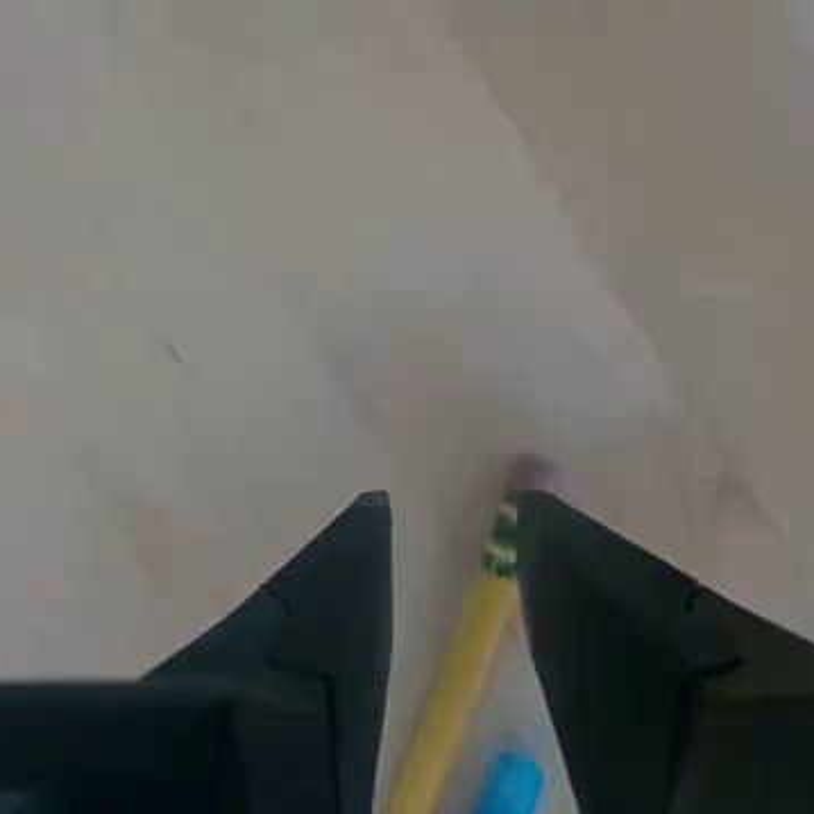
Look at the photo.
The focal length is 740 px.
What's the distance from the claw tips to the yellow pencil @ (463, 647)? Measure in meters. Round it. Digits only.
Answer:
0.02
